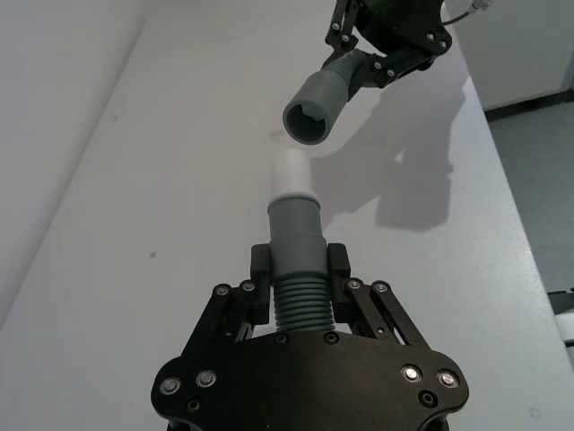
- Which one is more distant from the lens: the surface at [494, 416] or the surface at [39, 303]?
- I think the surface at [39, 303].
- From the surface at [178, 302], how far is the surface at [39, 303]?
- About 15.6cm apart.
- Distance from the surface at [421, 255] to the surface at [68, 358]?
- Approximately 30.8cm.
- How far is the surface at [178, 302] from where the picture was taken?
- Around 31.7cm.
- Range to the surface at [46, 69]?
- The surface at [46, 69] sits about 48.9cm away.
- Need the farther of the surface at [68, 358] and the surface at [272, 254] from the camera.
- Farther: the surface at [68, 358]
